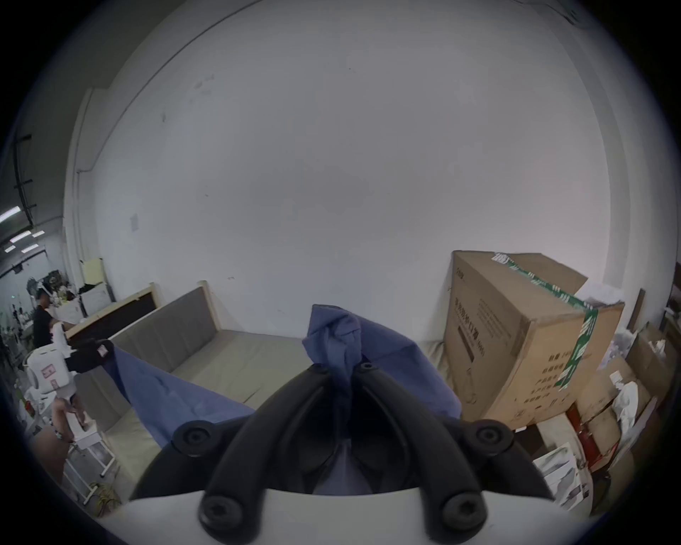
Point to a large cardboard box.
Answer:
(516, 339)

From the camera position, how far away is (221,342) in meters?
1.133

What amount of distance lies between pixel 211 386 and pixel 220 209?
977 millimetres

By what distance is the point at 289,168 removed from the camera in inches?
34.69

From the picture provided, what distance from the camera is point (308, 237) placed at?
0.975 meters

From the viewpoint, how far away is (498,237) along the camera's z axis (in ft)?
2.522

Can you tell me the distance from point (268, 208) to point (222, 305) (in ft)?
2.555

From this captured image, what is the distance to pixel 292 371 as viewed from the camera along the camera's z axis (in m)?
0.889

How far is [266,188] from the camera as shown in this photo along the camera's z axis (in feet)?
3.067

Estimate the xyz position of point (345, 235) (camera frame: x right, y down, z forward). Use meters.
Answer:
(0.023, -0.177, 0.933)

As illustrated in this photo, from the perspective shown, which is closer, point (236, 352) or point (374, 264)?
point (374, 264)

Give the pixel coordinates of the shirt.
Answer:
[331, 331]

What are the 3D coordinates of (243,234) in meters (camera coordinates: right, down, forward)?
(-0.549, -0.217, 1.045)

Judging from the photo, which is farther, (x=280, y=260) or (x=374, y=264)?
(x=280, y=260)

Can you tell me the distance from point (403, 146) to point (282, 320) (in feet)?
3.717

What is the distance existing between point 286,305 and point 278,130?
959 mm

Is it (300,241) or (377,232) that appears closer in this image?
(377,232)

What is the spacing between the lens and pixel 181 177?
101.8 cm

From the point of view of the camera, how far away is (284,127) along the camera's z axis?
81.6cm
